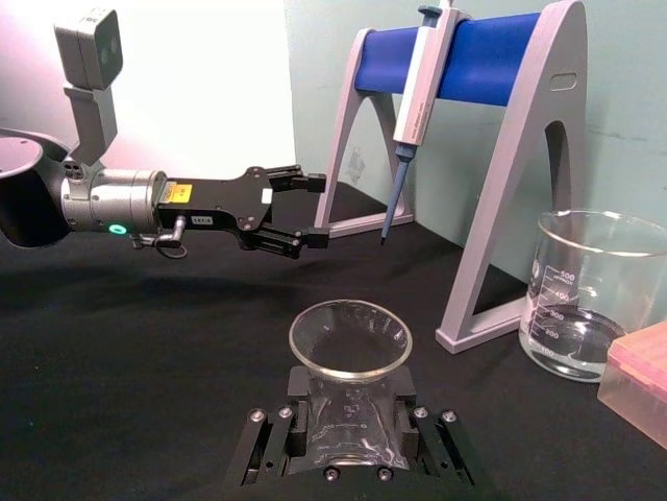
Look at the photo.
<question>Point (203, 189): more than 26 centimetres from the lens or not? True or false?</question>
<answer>True.</answer>
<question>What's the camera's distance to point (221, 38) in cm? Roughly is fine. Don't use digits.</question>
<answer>Ninety-five centimetres.</answer>
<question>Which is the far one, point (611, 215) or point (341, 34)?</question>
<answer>Point (341, 34).</answer>
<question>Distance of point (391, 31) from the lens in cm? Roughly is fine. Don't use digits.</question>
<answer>Forty-six centimetres.</answer>
